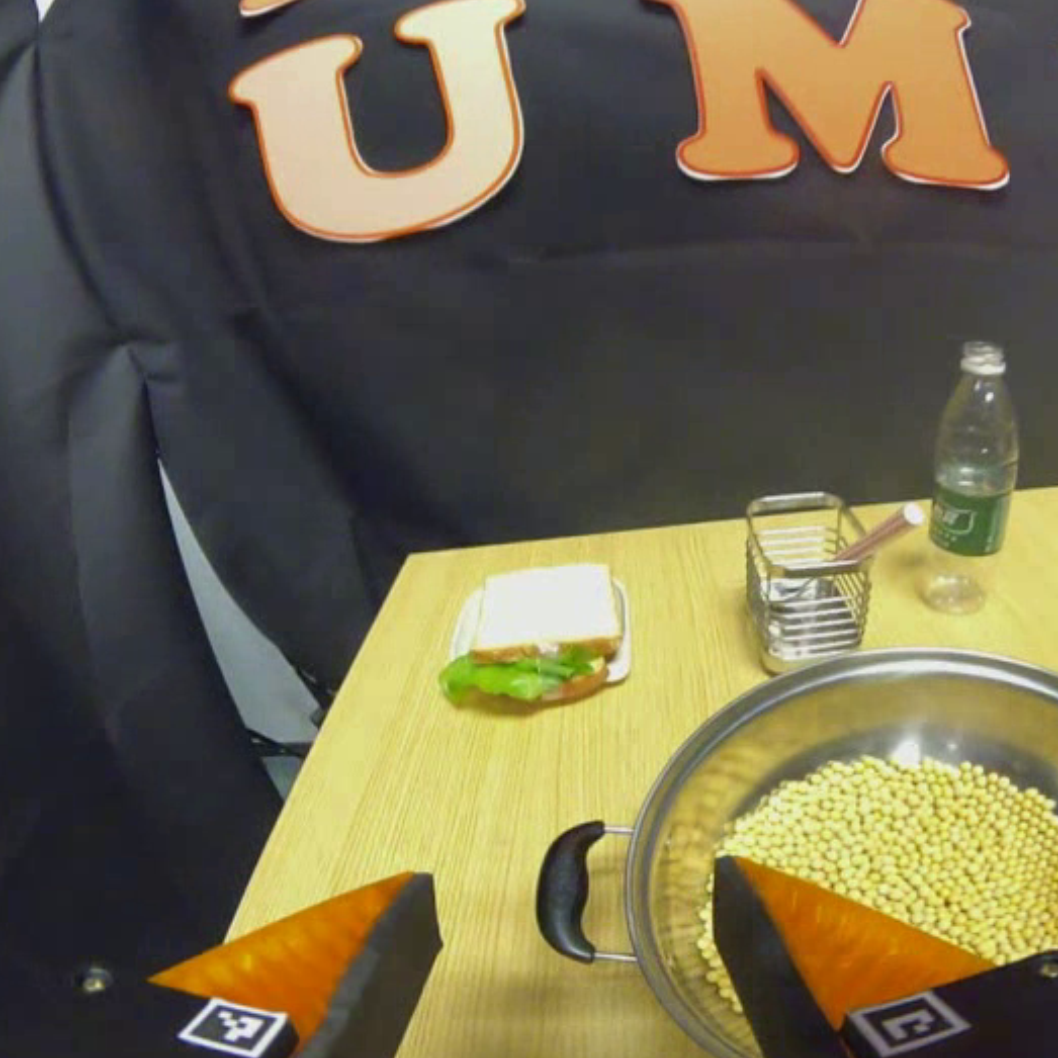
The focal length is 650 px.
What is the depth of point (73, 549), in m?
0.535
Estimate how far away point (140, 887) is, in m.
0.551
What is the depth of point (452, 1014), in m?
0.245
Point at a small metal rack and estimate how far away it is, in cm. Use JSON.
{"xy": [806, 587], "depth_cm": 41.8}
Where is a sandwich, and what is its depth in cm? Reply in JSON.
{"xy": [545, 644], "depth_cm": 43.6}
